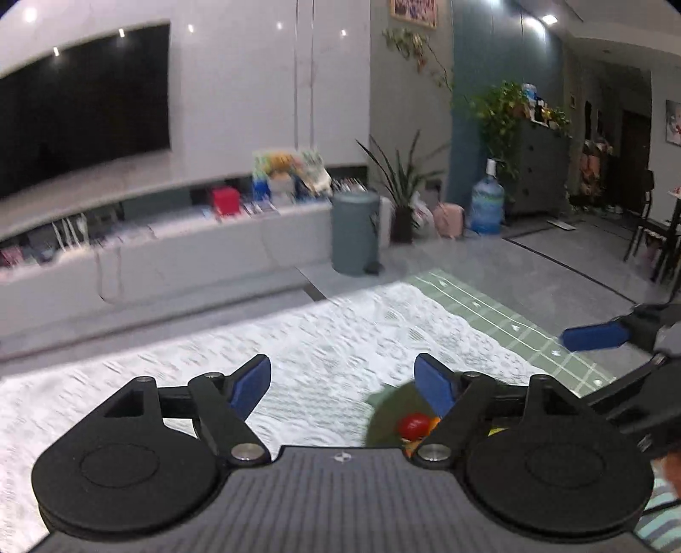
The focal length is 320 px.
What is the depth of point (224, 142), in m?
1.460
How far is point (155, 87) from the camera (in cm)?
107.8
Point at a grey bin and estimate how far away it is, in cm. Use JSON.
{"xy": [356, 210], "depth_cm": 147.0}
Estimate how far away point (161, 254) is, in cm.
130.5
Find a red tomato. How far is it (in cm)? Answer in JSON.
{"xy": [412, 427], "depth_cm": 30.4}
